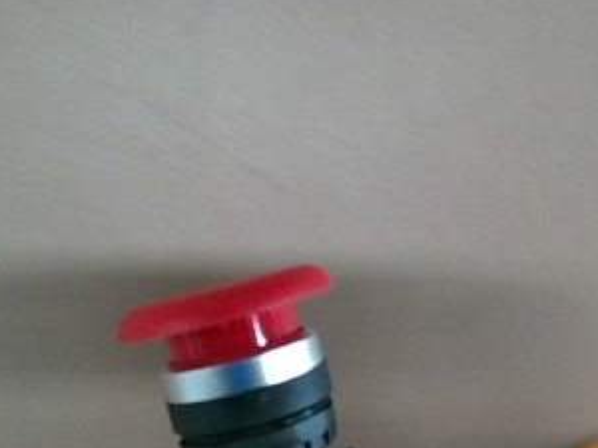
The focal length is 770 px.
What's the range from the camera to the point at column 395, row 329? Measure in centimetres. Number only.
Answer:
20.9
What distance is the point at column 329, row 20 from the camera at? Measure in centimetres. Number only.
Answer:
20.5
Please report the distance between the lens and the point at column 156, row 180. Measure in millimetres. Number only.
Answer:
204
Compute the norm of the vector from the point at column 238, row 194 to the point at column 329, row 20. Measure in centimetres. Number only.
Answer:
5.0
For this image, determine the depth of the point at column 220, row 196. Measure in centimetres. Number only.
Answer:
20.5
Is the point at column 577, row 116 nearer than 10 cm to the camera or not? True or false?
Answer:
False.
